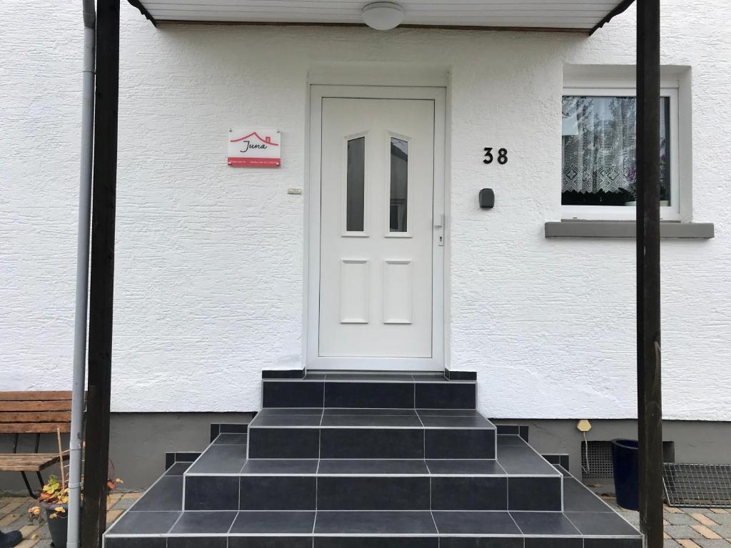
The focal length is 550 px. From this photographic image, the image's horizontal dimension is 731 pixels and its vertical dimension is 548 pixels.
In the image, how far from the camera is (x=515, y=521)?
2.96 meters

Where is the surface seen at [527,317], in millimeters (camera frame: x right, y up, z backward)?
(1176, -314, -4027)

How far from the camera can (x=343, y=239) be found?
431 cm

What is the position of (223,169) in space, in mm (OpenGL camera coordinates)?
(-1020, 753, -3984)

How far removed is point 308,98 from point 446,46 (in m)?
1.09

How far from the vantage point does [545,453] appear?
3.98m

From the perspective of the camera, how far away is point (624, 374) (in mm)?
4012

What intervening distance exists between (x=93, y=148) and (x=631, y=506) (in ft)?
13.2

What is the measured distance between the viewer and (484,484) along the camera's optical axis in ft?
10.2

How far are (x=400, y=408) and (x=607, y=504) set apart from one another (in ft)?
4.66

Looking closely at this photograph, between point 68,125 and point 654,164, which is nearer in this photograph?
point 654,164

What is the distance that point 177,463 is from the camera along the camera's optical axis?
3.87 metres

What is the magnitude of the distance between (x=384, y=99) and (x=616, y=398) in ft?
9.24

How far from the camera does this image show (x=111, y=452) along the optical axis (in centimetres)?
392

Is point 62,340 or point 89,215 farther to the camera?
point 62,340

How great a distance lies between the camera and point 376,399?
390 cm

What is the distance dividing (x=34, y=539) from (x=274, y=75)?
3322mm

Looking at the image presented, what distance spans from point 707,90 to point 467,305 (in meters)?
2.34

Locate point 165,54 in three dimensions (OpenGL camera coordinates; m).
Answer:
(-1.43, 1.57, -3.97)

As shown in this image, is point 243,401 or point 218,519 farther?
point 243,401

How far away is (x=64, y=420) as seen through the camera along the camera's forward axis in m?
3.81
